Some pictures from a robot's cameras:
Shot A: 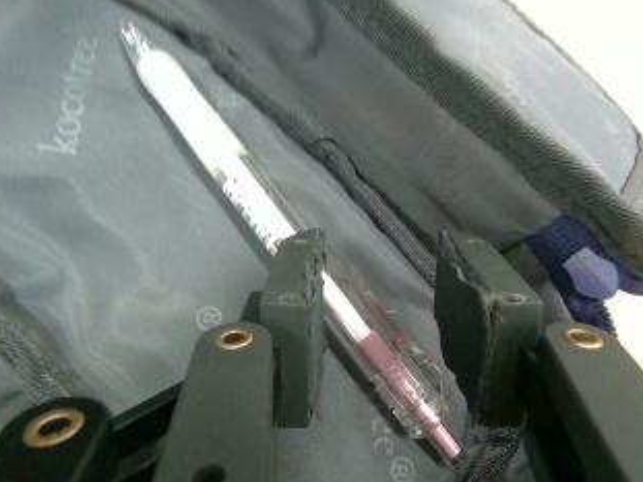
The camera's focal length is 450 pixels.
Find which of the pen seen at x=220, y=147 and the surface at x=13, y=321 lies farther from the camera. the pen seen at x=220, y=147
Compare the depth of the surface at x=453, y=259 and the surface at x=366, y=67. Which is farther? the surface at x=366, y=67
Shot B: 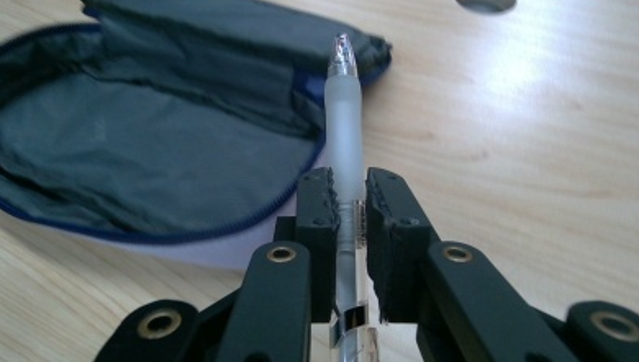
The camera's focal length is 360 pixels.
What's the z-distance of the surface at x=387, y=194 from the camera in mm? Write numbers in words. eighty-seven millimetres
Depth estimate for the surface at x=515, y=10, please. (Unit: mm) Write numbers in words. two hundred eighty-three millimetres
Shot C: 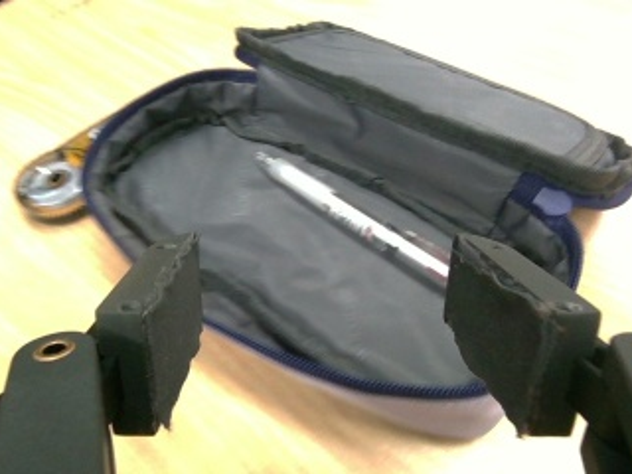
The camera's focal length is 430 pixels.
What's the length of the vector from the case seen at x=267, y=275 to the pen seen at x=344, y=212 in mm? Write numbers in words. forty-nine millimetres
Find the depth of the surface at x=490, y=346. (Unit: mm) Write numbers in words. eighty-six millimetres
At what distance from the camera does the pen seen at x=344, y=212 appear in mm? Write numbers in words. two hundred eleven millimetres
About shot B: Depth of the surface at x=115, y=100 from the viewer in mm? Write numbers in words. two hundred thirty-four millimetres
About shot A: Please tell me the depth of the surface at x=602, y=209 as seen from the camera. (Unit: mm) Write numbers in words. ninety-eight millimetres
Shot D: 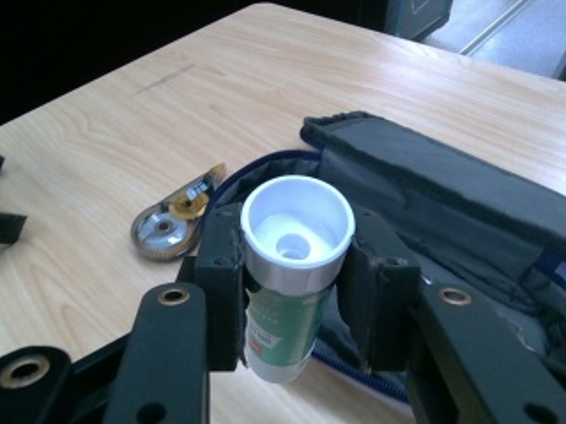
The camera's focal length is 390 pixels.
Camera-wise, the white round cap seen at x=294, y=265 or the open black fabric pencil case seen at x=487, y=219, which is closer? the white round cap
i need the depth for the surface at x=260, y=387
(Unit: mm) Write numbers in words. two hundred twelve millimetres
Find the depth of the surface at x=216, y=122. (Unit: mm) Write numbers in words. three hundred eighty-two millimetres
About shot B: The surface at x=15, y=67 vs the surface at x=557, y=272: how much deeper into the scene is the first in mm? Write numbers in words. fifty-two millimetres
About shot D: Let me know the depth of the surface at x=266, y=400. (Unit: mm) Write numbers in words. two hundred eight millimetres
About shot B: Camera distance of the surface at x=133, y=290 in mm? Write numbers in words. one hundred seventy-five millimetres
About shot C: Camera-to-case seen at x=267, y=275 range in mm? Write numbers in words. one hundred ninety-four millimetres
